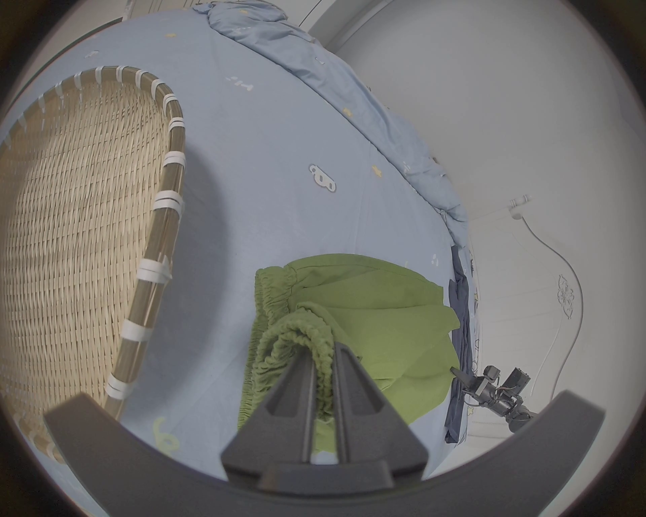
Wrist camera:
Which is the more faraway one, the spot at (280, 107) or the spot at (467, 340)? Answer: the spot at (467, 340)
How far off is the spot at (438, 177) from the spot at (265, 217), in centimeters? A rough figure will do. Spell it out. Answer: sixty-nine centimetres
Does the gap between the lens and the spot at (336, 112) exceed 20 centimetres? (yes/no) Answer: yes
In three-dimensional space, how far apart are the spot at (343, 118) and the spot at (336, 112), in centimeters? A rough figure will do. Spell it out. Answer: two centimetres
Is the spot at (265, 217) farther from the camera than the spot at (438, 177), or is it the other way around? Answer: the spot at (438, 177)
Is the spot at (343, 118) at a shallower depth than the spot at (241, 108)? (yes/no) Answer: no
